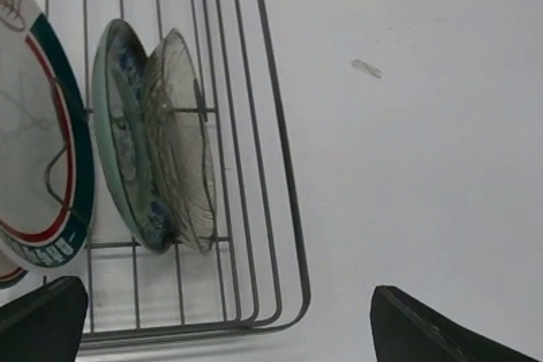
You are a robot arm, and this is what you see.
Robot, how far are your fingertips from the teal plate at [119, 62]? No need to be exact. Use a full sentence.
The straight-line distance between the gripper tips and the teal plate at [119, 62] is 22 centimetres.
